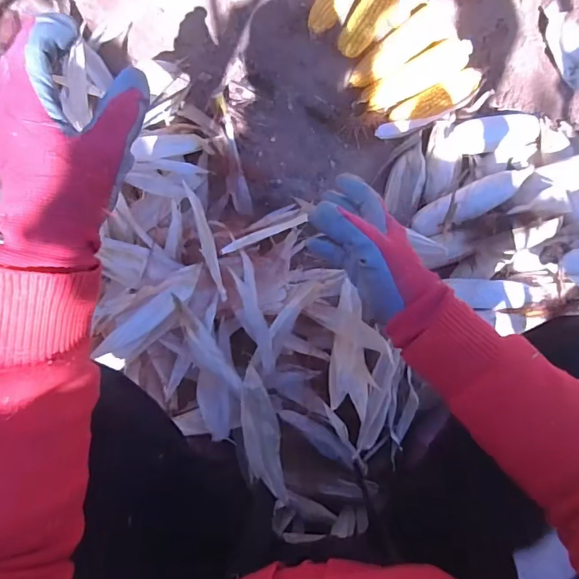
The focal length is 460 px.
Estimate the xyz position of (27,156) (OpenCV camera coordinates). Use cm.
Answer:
(-14.3, -7.4, 25.4)

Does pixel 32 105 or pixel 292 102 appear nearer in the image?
pixel 32 105

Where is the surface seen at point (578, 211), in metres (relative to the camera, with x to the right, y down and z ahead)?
(0.520, -0.141, 0.785)

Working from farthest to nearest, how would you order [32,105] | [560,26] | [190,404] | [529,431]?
[560,26]
[190,404]
[529,431]
[32,105]

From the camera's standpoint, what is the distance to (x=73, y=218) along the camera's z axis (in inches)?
10.53

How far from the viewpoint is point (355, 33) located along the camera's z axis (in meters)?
0.709

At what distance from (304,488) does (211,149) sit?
0.545m

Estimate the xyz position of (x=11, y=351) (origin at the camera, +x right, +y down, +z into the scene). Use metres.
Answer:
(-0.155, 0.033, 0.269)

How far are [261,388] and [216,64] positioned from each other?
1.888 ft

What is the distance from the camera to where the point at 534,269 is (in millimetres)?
734

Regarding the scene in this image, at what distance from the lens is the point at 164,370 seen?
0.699m

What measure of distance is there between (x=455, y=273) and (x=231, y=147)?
43.8 centimetres

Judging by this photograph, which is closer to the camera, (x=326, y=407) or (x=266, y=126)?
(x=326, y=407)

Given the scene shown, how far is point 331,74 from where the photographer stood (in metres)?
0.811

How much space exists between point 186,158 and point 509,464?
0.656 m

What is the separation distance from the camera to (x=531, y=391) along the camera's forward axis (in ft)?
1.116

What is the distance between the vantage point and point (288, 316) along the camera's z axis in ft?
2.179

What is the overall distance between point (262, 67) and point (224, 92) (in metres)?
0.084

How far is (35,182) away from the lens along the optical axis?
255 millimetres

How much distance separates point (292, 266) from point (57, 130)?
482 mm

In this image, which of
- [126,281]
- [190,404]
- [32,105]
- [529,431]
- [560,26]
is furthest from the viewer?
[560,26]

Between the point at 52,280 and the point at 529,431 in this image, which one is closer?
the point at 52,280

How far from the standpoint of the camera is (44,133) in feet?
0.834
